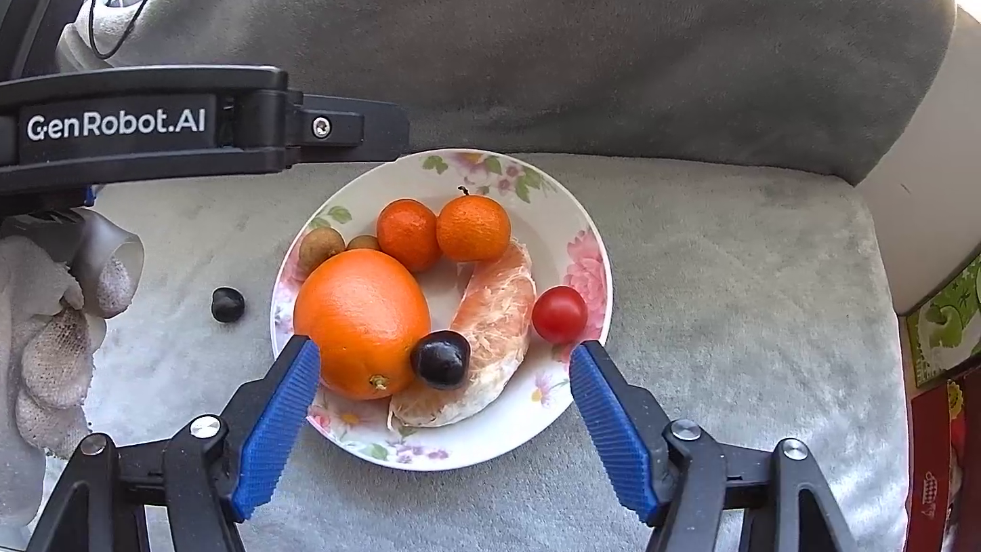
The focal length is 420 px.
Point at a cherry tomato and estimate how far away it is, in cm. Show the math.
Pixel: (561, 308)
Opposite edges: (559, 286), (559, 344)
Span in the image = 344 - 286 = 58 px
True span ≈ 2.6 cm
Distance from the camera = focal length × true span / span in the image = 420 × 2.6 / 58 = 18.8 cm
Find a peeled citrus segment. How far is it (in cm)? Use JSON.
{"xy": [493, 314], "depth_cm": 18.6}
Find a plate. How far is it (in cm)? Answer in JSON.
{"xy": [557, 231], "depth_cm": 21.8}
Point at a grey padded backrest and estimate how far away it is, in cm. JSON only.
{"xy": [625, 5], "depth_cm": 17.4}
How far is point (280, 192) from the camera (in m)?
0.311
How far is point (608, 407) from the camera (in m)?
0.084
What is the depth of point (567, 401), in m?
0.163
